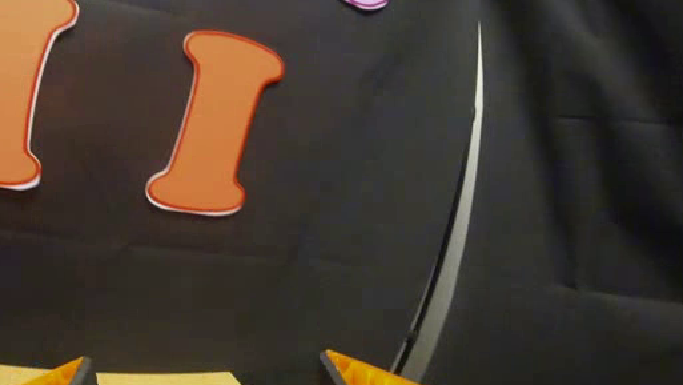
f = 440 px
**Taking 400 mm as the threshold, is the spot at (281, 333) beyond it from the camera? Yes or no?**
yes

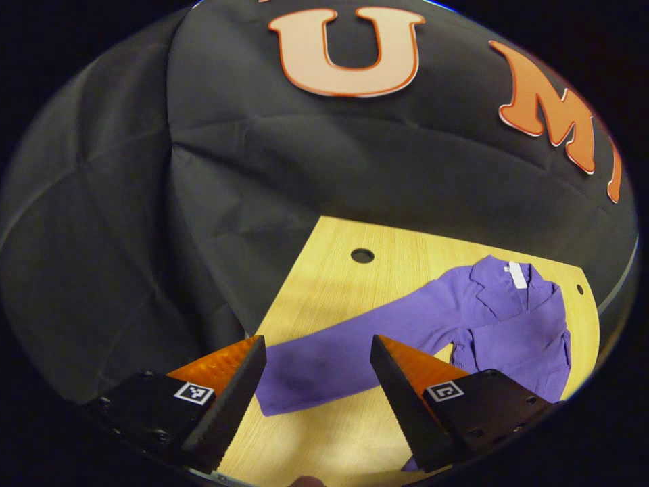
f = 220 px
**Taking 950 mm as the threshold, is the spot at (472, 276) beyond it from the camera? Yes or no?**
no

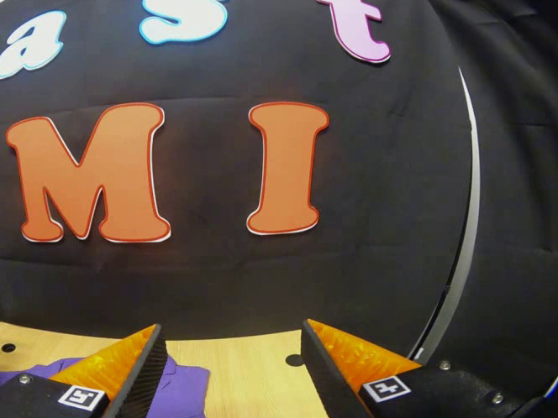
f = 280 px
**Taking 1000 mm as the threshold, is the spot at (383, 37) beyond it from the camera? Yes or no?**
no

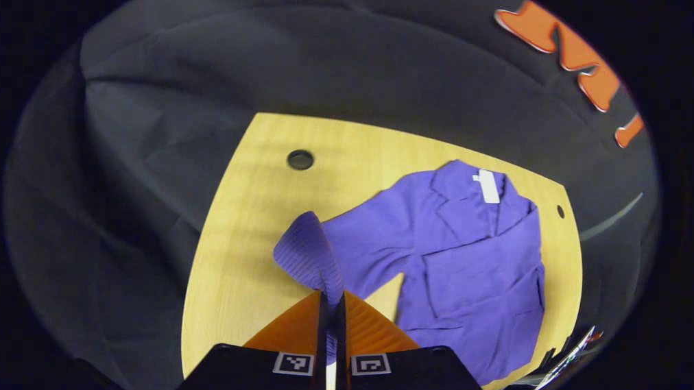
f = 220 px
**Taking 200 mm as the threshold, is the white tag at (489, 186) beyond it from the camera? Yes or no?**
yes

